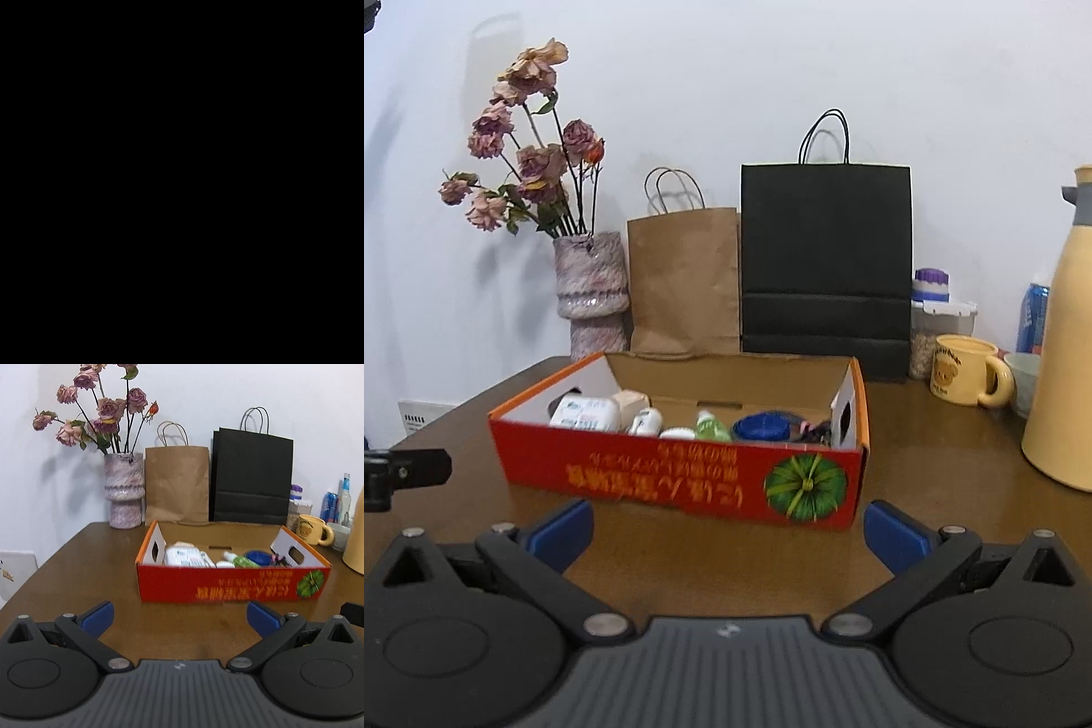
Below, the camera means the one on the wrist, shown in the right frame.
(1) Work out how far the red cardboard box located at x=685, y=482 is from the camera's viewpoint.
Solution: From the viewpoint of this photo, the red cardboard box located at x=685, y=482 is 0.301 m away.
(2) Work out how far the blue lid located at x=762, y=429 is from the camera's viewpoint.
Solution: From the viewpoint of this photo, the blue lid located at x=762, y=429 is 0.414 m away.
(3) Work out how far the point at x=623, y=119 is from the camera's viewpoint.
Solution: From the viewpoint of this photo, the point at x=623, y=119 is 0.691 m away.
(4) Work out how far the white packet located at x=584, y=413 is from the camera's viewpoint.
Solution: From the viewpoint of this photo, the white packet located at x=584, y=413 is 0.375 m away.
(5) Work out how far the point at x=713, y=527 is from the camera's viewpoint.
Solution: From the viewpoint of this photo, the point at x=713, y=527 is 0.296 m away.
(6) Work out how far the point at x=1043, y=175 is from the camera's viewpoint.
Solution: From the viewpoint of this photo, the point at x=1043, y=175 is 0.537 m away.
